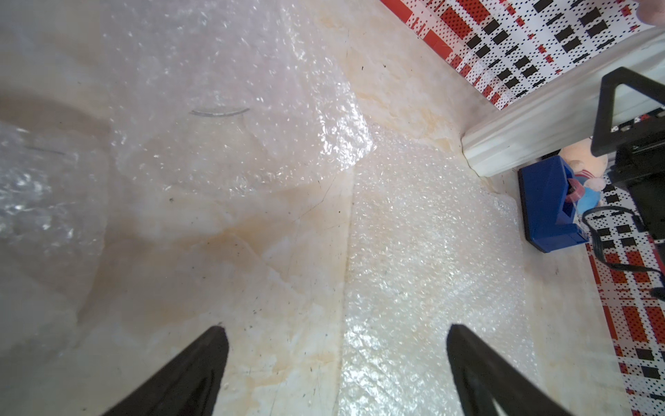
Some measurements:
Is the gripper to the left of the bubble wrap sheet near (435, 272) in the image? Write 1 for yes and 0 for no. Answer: 1
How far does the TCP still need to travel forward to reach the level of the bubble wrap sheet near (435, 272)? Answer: That'd be 13.7 cm.
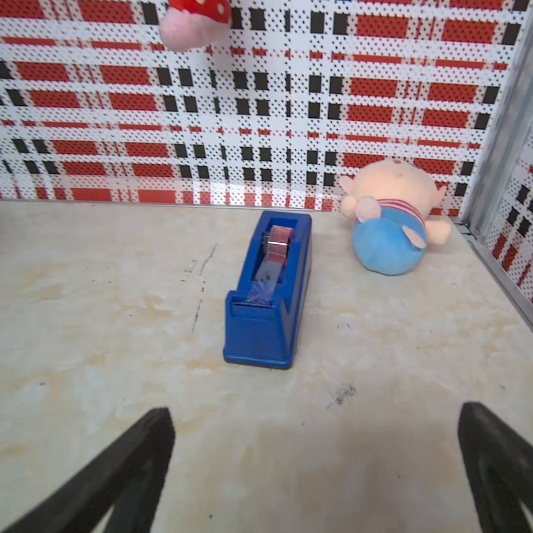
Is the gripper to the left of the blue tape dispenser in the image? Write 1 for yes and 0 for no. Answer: 0
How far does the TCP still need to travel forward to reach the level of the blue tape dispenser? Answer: That'd be 13.3 cm.
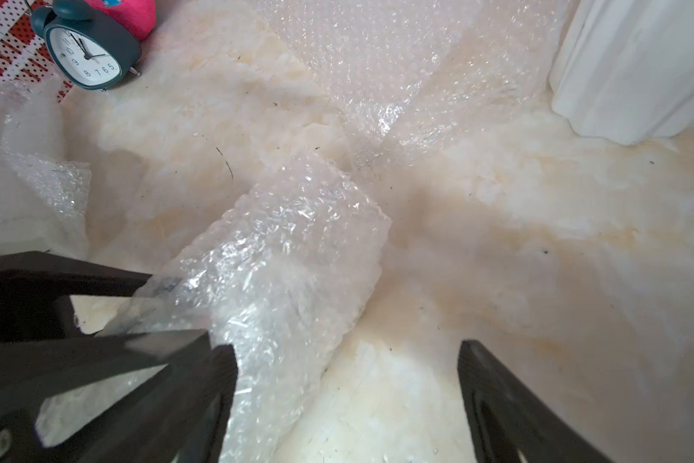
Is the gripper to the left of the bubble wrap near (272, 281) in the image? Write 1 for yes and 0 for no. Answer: 0
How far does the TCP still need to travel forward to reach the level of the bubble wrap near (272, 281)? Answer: That'd be 4.5 cm.
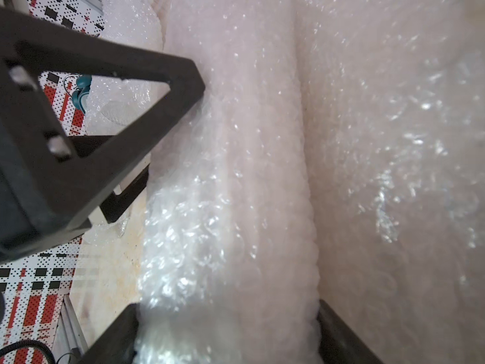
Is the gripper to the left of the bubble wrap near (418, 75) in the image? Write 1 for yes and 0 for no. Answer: 1
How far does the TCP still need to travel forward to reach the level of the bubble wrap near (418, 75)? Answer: That'd be 5.7 cm.
